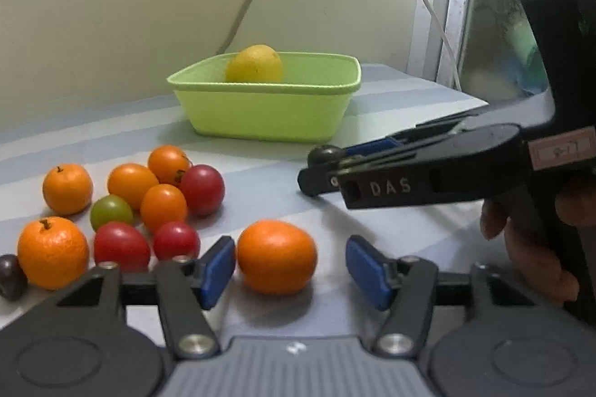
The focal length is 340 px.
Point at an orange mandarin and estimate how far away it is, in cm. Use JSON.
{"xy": [276, 257], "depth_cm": 13.9}
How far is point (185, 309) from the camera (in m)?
0.07
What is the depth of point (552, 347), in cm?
4.6
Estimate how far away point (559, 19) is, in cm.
8.4
